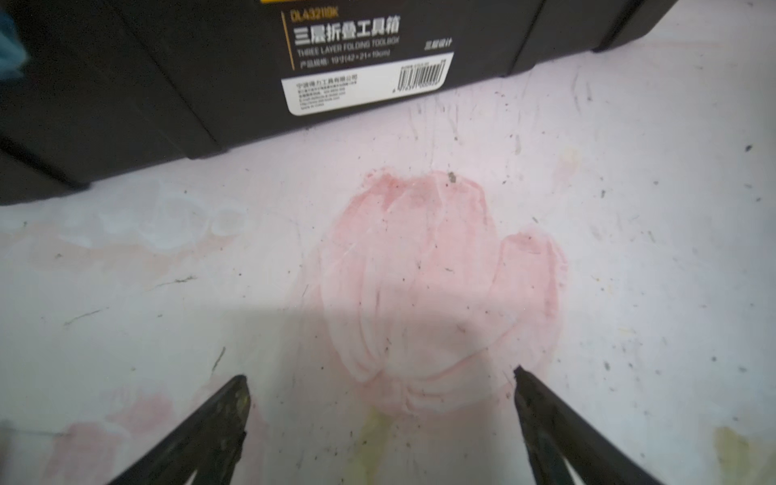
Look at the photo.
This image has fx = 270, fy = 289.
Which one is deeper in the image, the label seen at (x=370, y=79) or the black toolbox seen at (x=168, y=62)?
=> When the black toolbox seen at (x=168, y=62) and the label seen at (x=370, y=79) are compared by camera distance, the farther is the label.
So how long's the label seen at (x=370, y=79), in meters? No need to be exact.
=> Based on the photo, the length of the label seen at (x=370, y=79) is estimated at 0.08 m.
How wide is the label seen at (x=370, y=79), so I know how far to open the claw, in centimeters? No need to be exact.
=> To fit around the label seen at (x=370, y=79), the fingers should spread 2 cm.
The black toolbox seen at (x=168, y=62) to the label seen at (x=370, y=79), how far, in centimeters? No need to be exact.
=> Taking depth into account, the black toolbox seen at (x=168, y=62) and the label seen at (x=370, y=79) are 8 cm apart.
